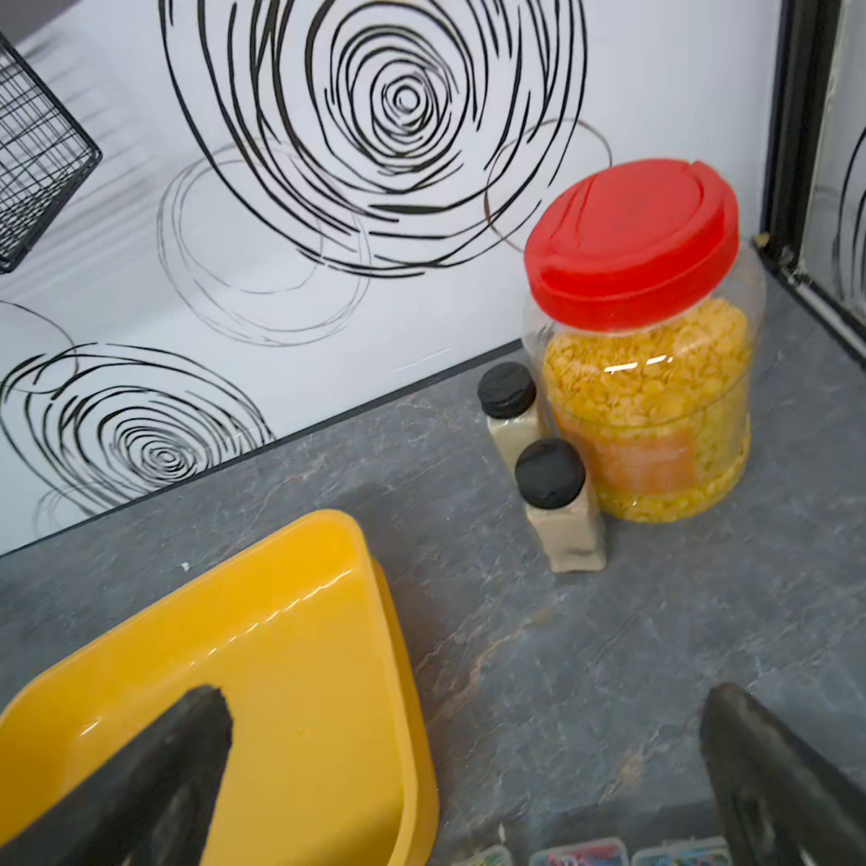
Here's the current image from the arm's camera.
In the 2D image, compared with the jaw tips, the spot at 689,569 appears higher.
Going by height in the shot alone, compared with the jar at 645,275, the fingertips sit lower.
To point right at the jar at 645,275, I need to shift 8.2 centimeters to the right and 4.8 centimeters up.
